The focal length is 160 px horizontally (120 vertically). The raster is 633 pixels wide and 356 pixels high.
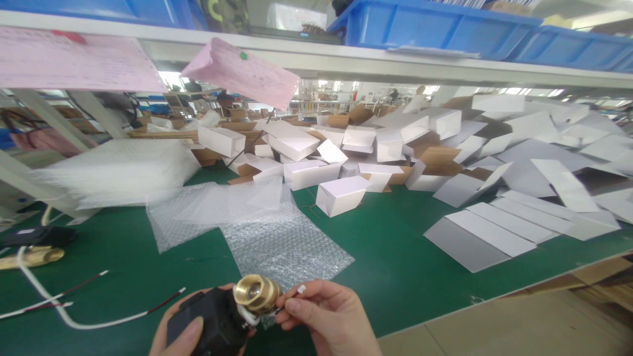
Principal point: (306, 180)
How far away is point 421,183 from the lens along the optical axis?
0.538 metres

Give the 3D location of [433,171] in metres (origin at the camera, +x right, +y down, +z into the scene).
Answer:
(0.479, -0.047, 0.592)

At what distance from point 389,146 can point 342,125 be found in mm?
336

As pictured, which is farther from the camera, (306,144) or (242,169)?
(242,169)

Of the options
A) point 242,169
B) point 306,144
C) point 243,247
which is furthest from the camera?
point 242,169

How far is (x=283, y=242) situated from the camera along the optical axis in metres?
0.359

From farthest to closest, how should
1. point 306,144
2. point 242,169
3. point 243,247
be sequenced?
point 242,169 → point 306,144 → point 243,247

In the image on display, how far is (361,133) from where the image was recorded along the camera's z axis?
578 millimetres

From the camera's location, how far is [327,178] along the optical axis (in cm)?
57.9

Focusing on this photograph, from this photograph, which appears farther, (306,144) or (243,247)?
(306,144)

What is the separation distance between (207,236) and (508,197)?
75.8 centimetres

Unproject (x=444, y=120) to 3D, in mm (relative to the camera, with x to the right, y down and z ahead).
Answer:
(473, -275, 540)

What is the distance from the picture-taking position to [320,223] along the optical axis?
1.436 feet

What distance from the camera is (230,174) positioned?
2.478ft

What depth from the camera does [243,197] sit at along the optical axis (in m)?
0.456

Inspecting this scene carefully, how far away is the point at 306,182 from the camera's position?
0.541m

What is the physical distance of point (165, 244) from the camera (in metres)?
0.347

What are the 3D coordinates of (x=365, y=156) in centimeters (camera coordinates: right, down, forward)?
(22.5, -12.4, 60.4)

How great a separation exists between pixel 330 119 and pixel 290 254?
0.761 metres

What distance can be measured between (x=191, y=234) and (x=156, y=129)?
598mm

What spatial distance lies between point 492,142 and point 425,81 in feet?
1.161

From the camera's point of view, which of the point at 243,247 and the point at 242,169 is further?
the point at 242,169

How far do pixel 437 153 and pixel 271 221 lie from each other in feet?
1.979
